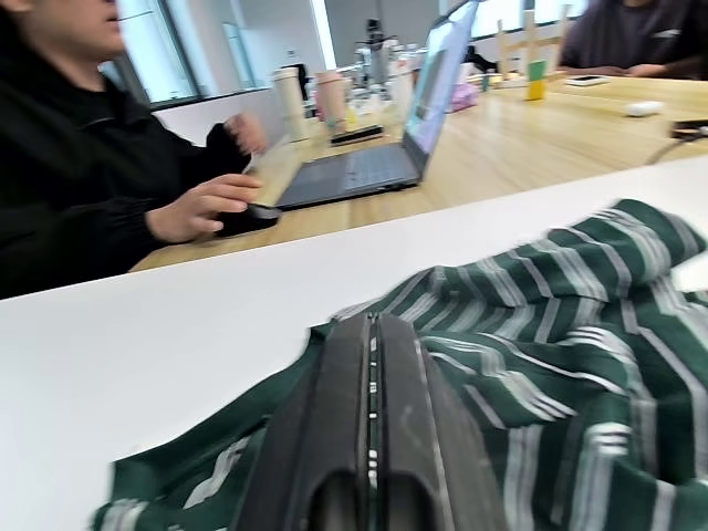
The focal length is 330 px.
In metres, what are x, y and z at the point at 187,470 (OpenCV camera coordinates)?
(-0.090, 0.094, 0.174)

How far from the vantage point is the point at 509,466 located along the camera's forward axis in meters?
0.12

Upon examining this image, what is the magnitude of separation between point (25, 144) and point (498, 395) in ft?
2.18

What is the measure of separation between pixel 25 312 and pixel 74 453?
0.915 feet

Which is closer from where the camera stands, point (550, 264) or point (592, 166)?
point (550, 264)

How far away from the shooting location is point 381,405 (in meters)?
0.06

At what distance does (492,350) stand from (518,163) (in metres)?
0.39

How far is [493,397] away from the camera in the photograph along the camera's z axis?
141 mm

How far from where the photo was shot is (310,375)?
69 mm

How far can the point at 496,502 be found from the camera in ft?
0.17

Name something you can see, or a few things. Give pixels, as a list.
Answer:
- shirt [553, 332]

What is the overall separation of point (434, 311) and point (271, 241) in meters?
0.27

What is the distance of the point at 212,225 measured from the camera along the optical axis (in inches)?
17.86

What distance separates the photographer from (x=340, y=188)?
1.681 ft

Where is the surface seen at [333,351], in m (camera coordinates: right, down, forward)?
(-0.006, 0.014, 0.075)

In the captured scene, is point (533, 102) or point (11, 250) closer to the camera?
point (11, 250)

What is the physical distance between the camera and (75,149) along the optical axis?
0.51 metres

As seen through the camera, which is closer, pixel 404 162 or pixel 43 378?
pixel 43 378
